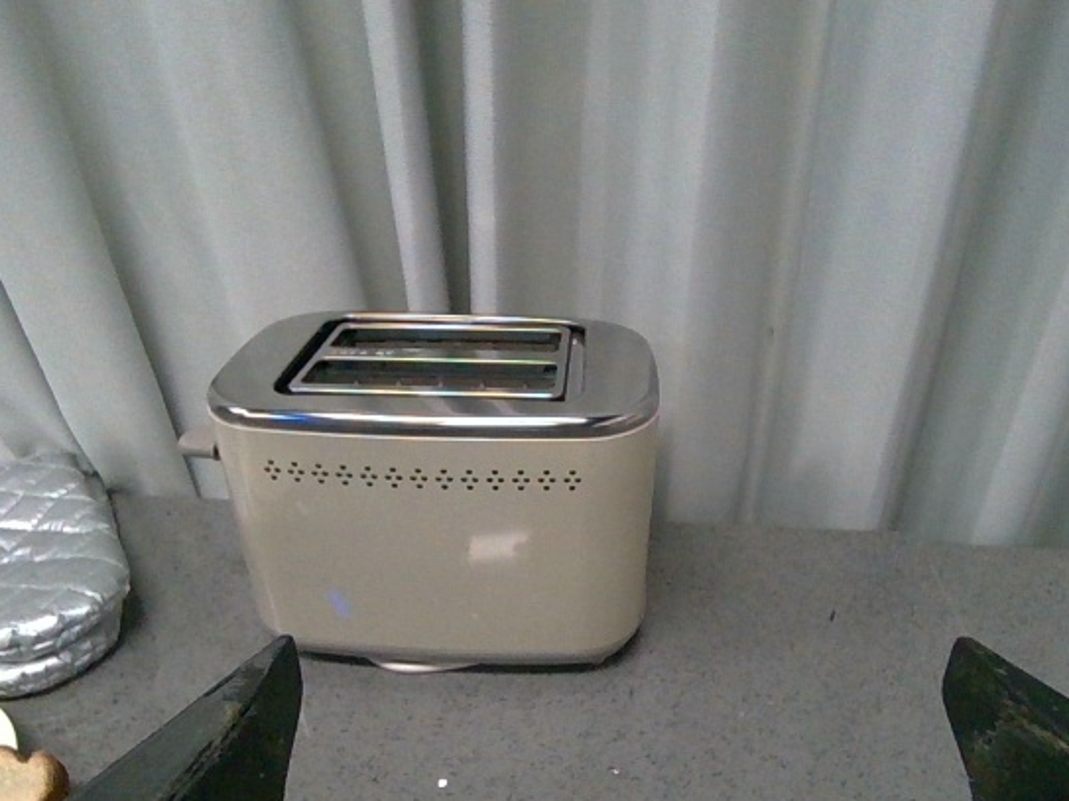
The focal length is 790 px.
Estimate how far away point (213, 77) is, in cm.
49.4
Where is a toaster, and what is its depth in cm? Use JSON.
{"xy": [443, 473], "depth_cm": 40.9}
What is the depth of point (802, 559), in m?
0.60
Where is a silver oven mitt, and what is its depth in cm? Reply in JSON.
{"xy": [18, 552], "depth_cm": 55.0}
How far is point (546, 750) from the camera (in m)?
0.44
